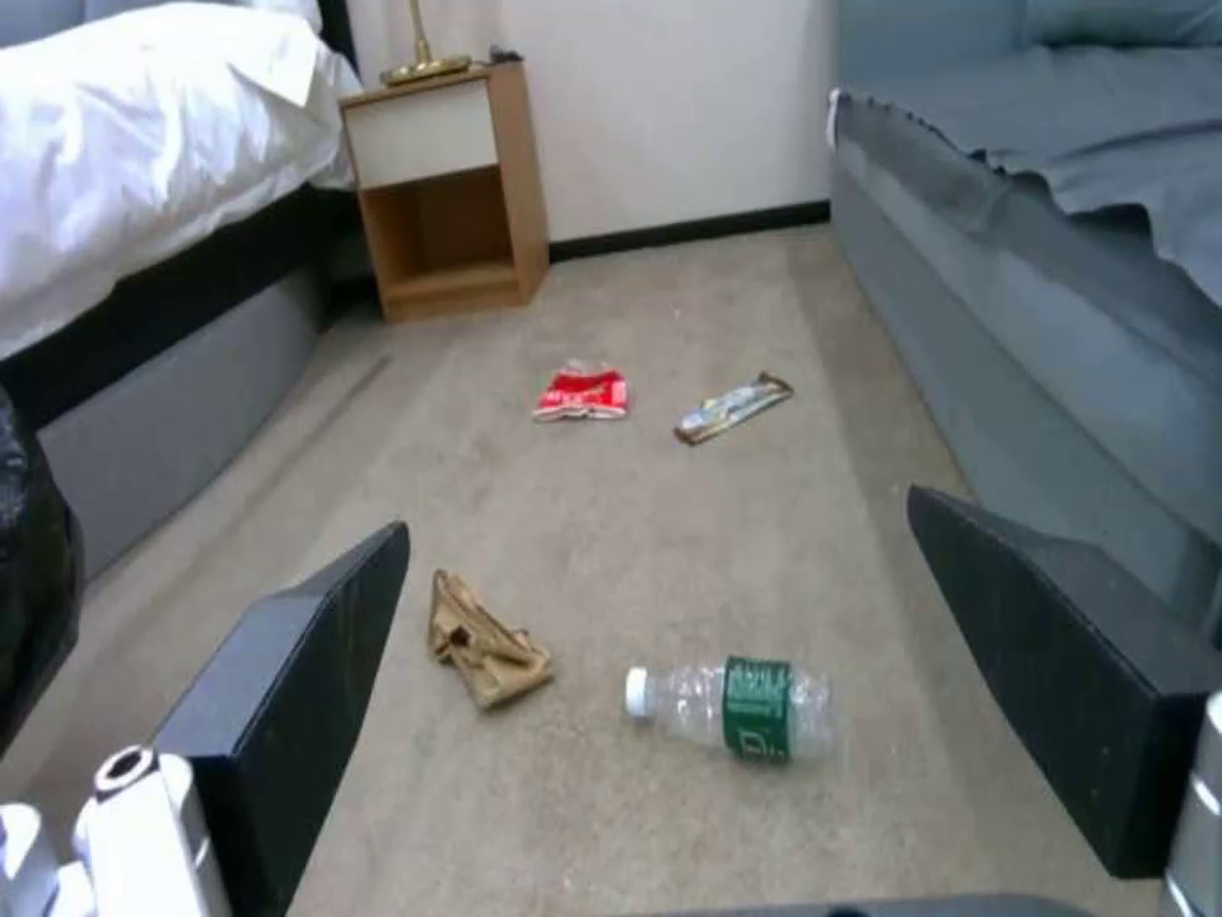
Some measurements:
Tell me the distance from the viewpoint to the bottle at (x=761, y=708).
Approximately 50.7 cm
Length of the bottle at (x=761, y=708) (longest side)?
Approximately 17.5 cm
